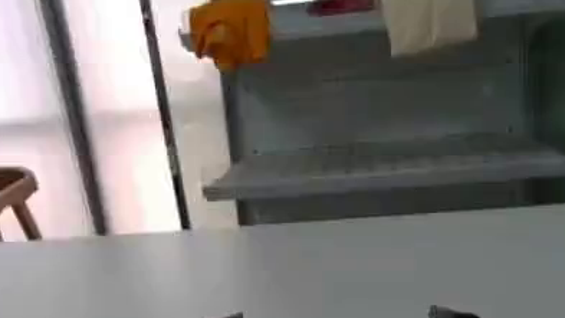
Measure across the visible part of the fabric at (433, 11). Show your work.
Real size ≈ 19.5 cm
Endpoints: (385, 21), (475, 3)
Size in pixels = √((475 − 385)² + (21 − 3)²) = 92 px
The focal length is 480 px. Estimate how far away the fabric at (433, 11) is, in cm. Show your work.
Depth = focal length × real size / size in pixels = 480 × 19.5 / 92 = 101.7 cm
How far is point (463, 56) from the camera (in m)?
1.377
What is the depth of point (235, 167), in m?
1.391
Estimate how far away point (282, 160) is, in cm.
139.2
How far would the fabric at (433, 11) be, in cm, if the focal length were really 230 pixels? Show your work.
Depth = focal length × real size / size in pixels = 230 × 19.5 / 92 = 48.8 cm
